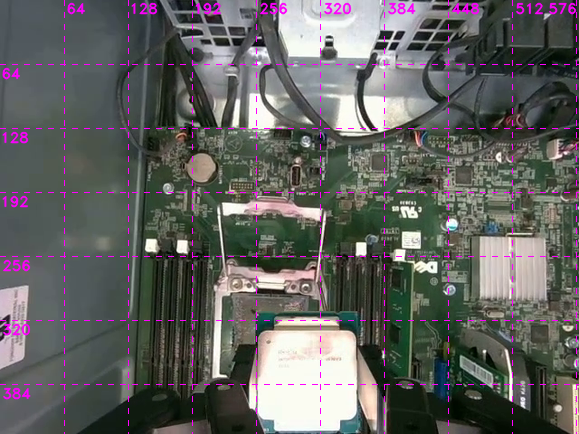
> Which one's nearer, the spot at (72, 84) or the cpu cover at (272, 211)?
spot at (72, 84)
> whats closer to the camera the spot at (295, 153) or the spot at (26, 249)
spot at (26, 249)
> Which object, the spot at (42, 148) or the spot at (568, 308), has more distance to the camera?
spot at (568, 308)
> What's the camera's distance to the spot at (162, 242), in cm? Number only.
23.2
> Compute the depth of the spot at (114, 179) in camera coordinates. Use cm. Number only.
21.2
